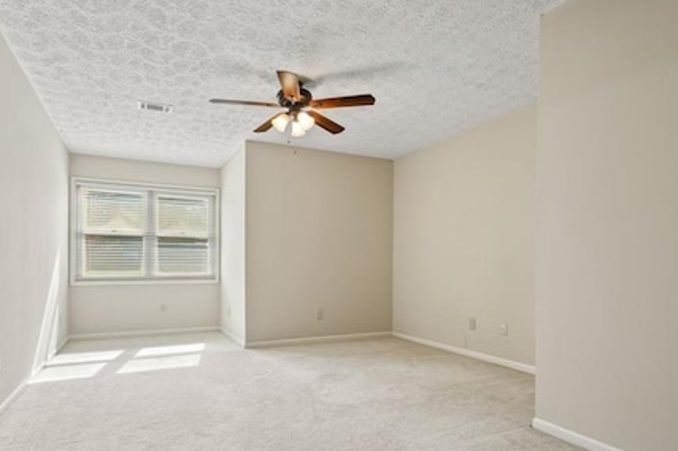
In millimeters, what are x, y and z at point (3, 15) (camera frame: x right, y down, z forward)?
(-2006, -1239, 2555)

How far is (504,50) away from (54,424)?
154 inches

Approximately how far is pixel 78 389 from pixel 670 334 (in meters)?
3.94

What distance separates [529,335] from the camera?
12.7ft

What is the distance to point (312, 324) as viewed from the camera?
537cm

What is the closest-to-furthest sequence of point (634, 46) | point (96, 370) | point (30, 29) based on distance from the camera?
point (634, 46) < point (30, 29) < point (96, 370)

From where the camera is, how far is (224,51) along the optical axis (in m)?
3.01

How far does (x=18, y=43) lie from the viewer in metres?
2.87

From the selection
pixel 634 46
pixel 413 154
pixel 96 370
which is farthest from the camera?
pixel 413 154

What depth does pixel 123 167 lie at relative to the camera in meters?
5.93

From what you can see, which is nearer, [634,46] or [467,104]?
[634,46]

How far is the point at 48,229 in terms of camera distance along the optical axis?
415 centimetres

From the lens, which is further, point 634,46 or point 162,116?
point 162,116

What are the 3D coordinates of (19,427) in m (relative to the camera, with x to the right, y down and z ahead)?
(-1.97, 1.25, 2.37)

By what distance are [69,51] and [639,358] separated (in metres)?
3.98

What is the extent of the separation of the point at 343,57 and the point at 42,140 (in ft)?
9.72

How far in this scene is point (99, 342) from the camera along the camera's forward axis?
522 centimetres

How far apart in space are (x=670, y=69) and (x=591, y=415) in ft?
5.80

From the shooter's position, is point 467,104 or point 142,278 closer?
point 467,104

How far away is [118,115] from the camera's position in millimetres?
4209

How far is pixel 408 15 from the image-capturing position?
2632 millimetres

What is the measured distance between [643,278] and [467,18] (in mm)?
1794

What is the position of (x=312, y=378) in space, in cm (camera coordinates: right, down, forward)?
(-25, 139, 357)
